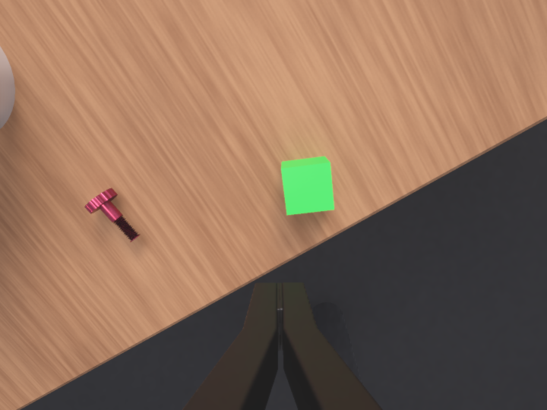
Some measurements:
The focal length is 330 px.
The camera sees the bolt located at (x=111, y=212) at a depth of 15.1 cm.
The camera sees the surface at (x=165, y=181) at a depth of 15.7 cm.
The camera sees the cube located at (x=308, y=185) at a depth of 13.4 cm.
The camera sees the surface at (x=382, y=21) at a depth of 13.5 cm.
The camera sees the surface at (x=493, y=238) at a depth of 80.9 cm.
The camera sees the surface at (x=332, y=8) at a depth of 13.5 cm.
